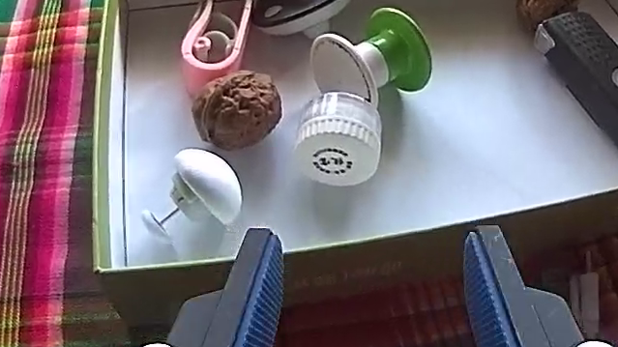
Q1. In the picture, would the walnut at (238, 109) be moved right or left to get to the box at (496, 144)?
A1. right

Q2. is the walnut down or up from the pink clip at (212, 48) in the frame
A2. down

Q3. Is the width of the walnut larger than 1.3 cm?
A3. yes

